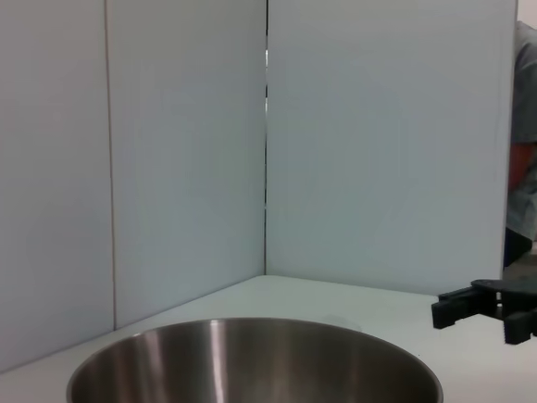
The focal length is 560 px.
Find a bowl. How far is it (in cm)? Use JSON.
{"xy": [254, 381], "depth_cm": 43.6}
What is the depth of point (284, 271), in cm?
103.0
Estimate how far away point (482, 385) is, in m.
0.547
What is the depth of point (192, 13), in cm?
81.3
